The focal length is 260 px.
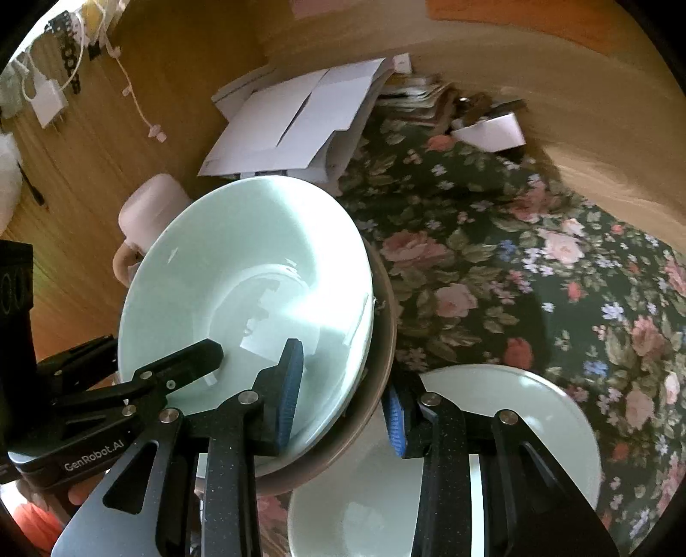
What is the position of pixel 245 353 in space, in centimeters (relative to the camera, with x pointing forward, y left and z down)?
(14.0, 5.0, 3.9)

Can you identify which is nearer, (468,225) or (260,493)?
(260,493)

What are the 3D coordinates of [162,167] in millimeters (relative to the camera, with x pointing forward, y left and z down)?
(247, 206, -140)

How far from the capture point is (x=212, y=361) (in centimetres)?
13.4

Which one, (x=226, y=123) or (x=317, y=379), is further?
(x=226, y=123)

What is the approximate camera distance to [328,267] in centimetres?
12.7

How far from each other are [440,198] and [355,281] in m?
0.212

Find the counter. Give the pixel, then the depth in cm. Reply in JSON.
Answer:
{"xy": [493, 266], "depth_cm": 20.3}

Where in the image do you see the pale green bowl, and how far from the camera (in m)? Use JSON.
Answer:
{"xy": [240, 274], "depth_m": 0.160}

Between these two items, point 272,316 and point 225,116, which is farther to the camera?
point 225,116

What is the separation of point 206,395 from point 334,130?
0.190 meters

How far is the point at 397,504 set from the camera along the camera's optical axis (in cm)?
12.1

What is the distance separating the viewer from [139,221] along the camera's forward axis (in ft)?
0.650

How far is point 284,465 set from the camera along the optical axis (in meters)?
0.069

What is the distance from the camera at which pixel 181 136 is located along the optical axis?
0.819ft

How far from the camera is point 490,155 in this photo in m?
0.186

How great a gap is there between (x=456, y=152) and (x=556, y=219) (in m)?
0.152

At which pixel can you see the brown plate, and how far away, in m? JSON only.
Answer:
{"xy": [377, 386], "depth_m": 0.086}

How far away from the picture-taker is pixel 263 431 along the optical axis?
0.212 feet

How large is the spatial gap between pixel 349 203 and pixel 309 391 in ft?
0.743
